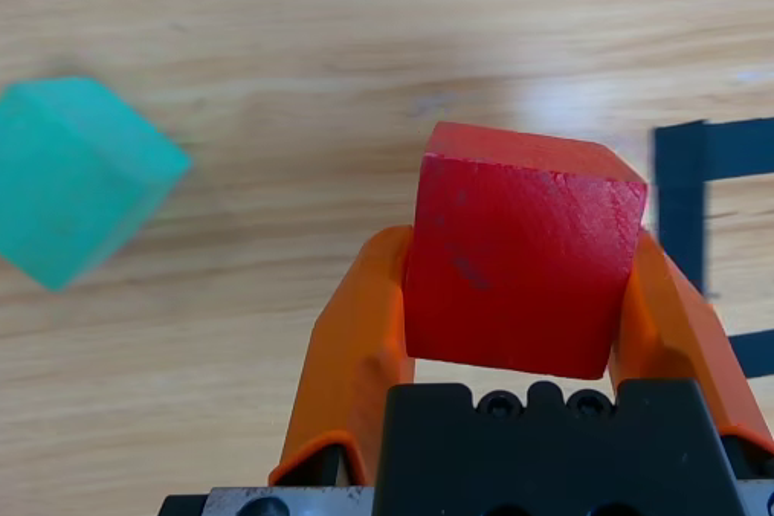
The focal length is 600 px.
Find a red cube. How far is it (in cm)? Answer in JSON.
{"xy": [527, 220], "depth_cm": 10.5}
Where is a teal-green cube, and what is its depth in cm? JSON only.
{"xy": [77, 168], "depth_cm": 15.4}
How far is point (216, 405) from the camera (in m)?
0.22
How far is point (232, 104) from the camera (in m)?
0.19
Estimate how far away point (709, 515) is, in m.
0.06
